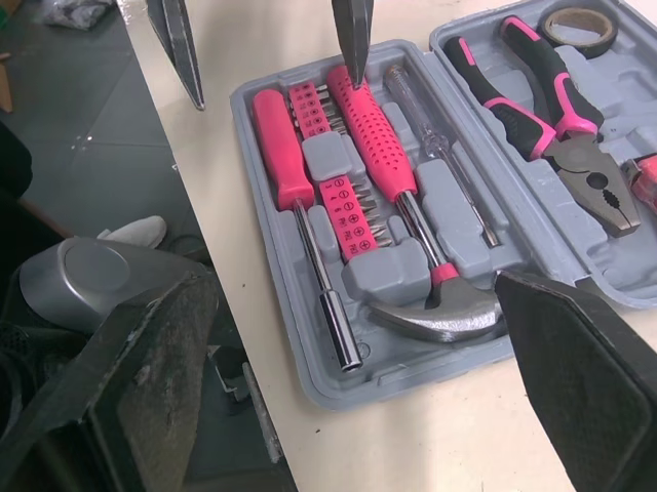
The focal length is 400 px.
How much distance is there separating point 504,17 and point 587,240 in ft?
0.515

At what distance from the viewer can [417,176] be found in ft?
0.665

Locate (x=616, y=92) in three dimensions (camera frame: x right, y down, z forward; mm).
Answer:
(154, -83, 214)

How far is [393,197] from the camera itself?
0.200m

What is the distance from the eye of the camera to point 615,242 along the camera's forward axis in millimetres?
179

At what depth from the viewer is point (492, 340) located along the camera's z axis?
159mm

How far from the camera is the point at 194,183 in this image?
236 millimetres

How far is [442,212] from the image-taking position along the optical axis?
0.189m

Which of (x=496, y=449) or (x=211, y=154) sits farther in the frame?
(x=211, y=154)

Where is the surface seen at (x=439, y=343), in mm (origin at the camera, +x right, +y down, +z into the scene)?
(45, 40, 165)

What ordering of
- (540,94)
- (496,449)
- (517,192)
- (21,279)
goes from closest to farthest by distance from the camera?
(496,449) < (517,192) < (540,94) < (21,279)

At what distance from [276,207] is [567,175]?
0.472 feet

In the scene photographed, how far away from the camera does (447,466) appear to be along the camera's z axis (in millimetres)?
153

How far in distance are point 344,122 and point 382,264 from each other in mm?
97

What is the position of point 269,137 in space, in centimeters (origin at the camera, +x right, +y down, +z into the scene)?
(-3.3, -6.0, 22.1)

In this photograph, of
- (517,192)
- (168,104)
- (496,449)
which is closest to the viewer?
(496,449)

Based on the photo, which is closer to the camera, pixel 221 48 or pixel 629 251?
pixel 629 251

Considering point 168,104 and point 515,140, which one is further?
point 168,104

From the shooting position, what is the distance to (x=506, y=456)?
0.152 m

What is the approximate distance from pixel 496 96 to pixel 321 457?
0.660ft

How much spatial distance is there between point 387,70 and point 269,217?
12.3 cm

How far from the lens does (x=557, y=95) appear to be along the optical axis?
0.695 ft

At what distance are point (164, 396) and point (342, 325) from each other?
0.109 m
